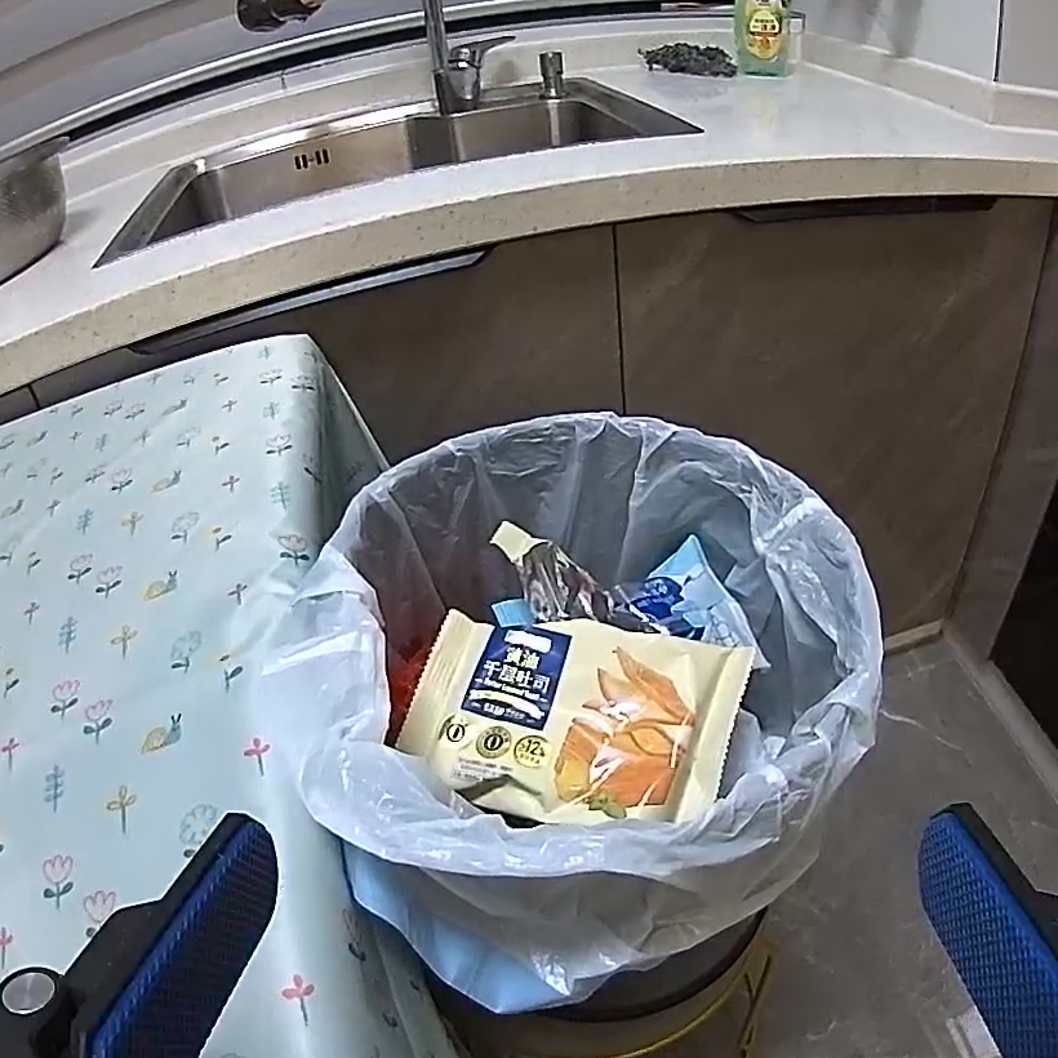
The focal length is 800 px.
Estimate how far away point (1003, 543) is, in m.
1.00
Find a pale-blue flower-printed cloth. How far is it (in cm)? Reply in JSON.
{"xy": [75, 585], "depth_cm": 36.5}
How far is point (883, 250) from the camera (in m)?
0.69
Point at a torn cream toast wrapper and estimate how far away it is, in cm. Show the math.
Location: (577, 719)
Edges: (415, 694), (726, 750)
Span in pixels = sqrt((726 - 415)^2 + (750 - 694)^2) = 316 px
Actual span: about 13.9 cm
Depth = focal length * actual span / span in pixels = 800 * 13.9 / 316 = 35.2 cm
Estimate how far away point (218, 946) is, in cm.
9.0
